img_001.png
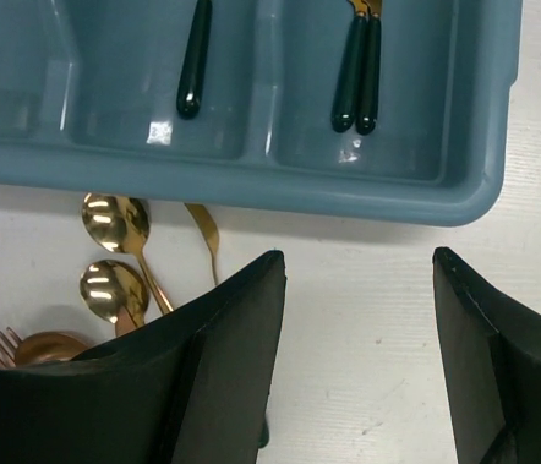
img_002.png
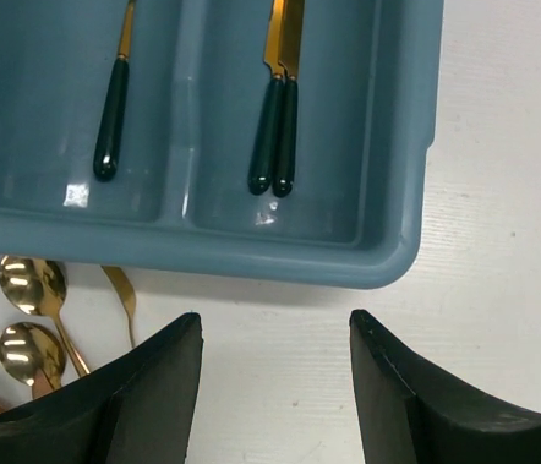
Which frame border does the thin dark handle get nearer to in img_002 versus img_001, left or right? left
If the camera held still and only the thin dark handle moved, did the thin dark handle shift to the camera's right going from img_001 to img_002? no
